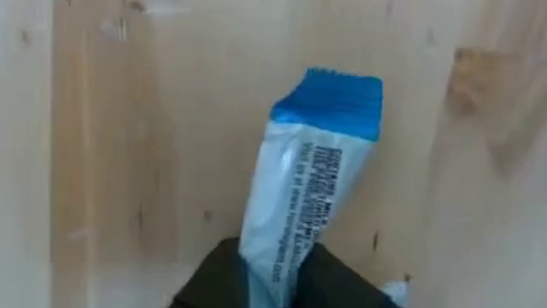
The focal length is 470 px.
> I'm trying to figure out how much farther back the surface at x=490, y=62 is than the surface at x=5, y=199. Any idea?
3.1 cm
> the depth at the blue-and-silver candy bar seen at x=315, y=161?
8.4 cm
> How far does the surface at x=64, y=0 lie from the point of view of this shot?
8.2 cm
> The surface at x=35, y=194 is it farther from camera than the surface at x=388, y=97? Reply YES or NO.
NO
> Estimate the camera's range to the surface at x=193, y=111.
9.5 cm
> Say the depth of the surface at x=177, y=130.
9.5 cm
